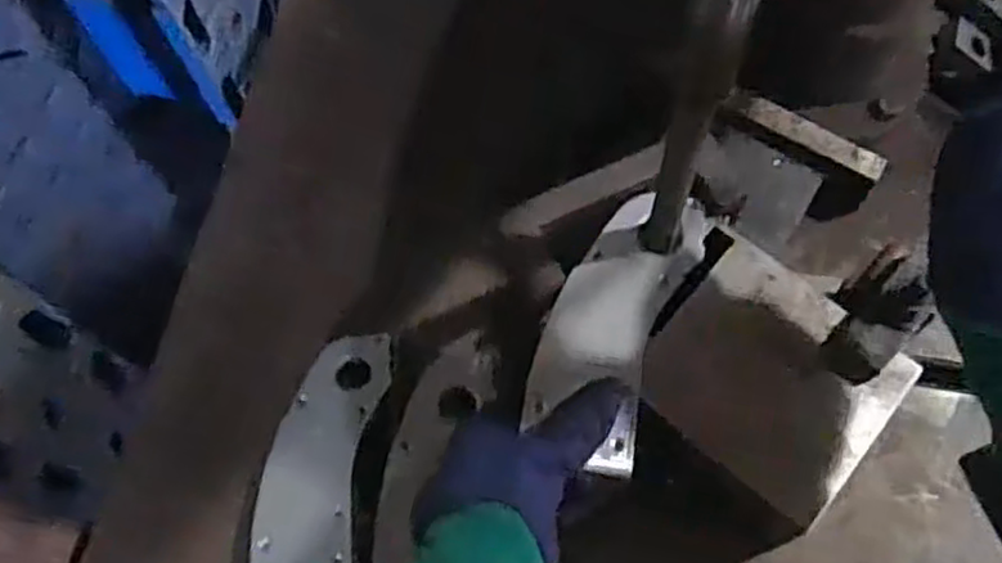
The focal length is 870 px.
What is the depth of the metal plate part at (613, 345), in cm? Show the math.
Edges: (692, 202), (602, 475)
True span ≈ 16.1 cm
Span in the image = √((692 − 602)² + (475 − 202)²) = 287 px
Distance from the camera = focal length × true span / span in the image = 870 × 16.1 / 287 = 48.8 cm
